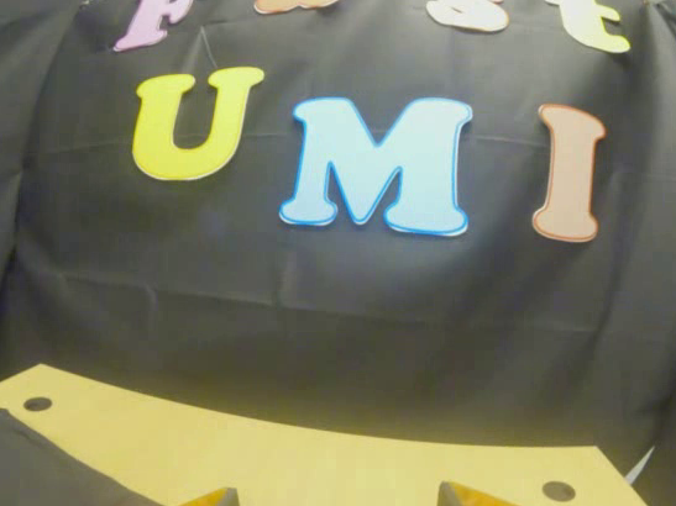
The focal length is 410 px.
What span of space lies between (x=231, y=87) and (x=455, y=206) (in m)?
0.58

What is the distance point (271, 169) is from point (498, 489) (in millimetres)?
750

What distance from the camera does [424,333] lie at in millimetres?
704

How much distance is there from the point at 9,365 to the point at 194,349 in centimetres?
79.1

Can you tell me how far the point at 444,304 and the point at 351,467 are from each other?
14.40 inches

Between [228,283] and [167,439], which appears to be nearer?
[167,439]

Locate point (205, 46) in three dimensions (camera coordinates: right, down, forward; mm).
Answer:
(-333, -624, 858)

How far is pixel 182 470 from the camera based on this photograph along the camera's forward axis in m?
0.41

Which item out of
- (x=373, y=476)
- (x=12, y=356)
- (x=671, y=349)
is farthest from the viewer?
(x=12, y=356)

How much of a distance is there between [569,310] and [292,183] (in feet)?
2.03

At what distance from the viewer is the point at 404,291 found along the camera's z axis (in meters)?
0.71

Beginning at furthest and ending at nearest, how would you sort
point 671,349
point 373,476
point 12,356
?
point 12,356
point 671,349
point 373,476

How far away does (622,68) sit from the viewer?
67.1 centimetres

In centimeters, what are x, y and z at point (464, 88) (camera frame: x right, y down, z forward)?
(25.4, -39.5, 72.6)

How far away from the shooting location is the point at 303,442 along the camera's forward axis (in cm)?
54.5

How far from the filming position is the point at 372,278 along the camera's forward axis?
719 millimetres

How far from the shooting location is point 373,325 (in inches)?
28.19

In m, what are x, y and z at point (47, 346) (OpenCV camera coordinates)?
(-0.838, 0.265, 0.884)

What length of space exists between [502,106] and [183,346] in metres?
0.88

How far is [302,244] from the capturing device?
74.7 centimetres

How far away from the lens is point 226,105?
2.672ft

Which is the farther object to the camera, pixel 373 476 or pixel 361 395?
pixel 361 395

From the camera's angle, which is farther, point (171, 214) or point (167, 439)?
point (171, 214)
